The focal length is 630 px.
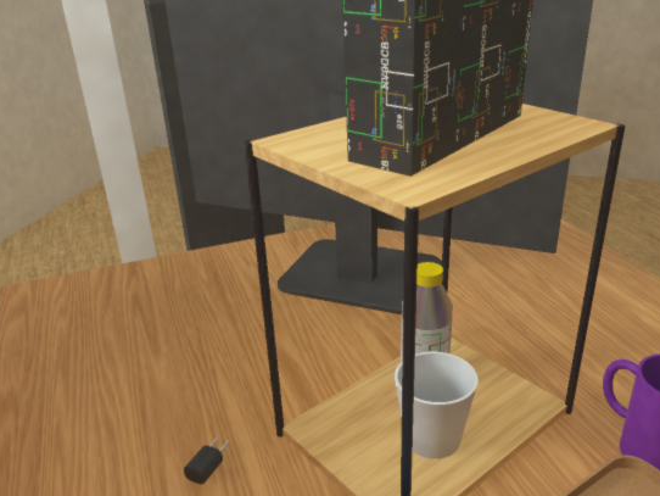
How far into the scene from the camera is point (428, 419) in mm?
583

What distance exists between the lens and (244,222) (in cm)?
189.8

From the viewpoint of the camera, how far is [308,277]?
37.38 inches

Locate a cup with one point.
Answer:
(438,418)

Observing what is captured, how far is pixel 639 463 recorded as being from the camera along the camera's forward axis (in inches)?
23.29

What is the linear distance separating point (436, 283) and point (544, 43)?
30.9 centimetres

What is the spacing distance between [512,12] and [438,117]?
0.401ft

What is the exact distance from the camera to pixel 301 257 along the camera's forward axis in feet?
3.299

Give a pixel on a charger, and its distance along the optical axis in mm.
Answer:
[205, 462], 618 mm

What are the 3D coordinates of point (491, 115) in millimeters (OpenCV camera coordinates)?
(133, -109, 517)

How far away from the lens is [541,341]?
0.795m

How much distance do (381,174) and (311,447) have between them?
1.058ft

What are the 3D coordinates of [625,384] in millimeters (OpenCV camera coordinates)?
(343, 158, 714)

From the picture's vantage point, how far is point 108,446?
2.203ft

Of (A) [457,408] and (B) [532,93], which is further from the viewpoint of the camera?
(B) [532,93]

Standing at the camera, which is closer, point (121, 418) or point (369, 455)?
point (369, 455)

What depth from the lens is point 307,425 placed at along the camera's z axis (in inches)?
26.28

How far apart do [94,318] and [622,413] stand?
2.243ft
